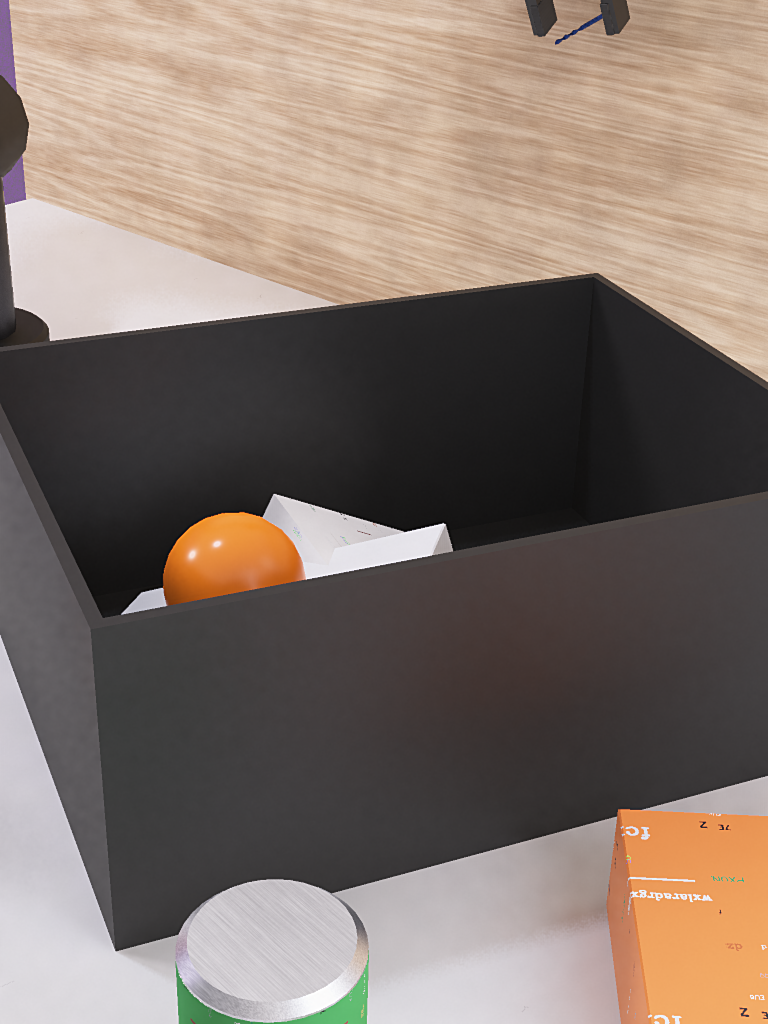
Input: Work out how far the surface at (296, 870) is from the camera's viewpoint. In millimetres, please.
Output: 702
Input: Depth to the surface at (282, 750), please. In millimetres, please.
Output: 667
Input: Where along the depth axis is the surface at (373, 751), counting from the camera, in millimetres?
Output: 688
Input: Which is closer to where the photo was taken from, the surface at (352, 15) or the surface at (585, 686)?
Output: surface at (585, 686)
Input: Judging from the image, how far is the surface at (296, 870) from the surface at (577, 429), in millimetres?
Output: 427
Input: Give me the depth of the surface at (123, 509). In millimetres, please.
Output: 919
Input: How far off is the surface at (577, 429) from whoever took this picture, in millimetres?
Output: 1027
